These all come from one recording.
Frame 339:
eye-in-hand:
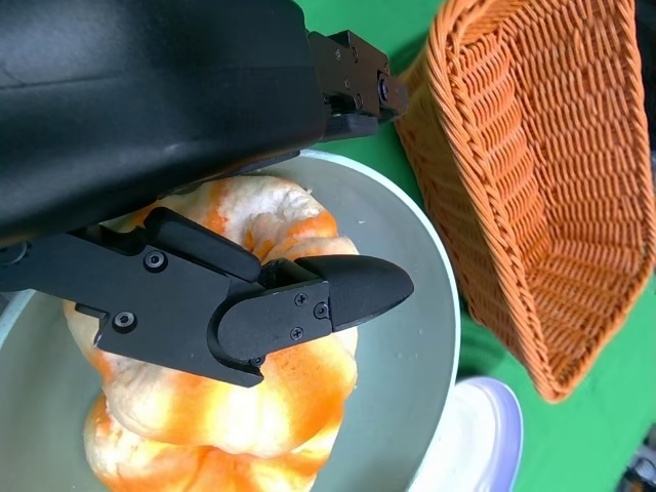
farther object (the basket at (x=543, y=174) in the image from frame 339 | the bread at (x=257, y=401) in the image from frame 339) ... The basket.
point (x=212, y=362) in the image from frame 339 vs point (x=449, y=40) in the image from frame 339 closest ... Point (x=212, y=362) in the image from frame 339.
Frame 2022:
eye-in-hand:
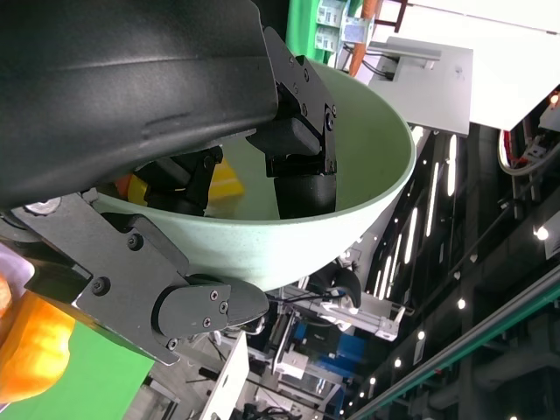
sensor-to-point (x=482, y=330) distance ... 418cm.
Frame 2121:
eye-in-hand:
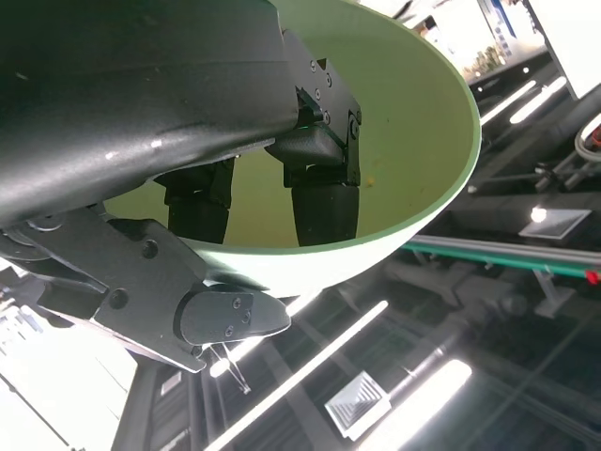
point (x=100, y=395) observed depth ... 402cm.
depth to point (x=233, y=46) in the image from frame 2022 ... 9cm.
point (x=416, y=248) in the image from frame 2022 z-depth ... 636cm.
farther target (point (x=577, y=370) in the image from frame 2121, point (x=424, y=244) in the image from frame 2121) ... Point (x=424, y=244) in the image from frame 2121.
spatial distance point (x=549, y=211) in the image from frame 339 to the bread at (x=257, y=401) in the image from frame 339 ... 35cm.
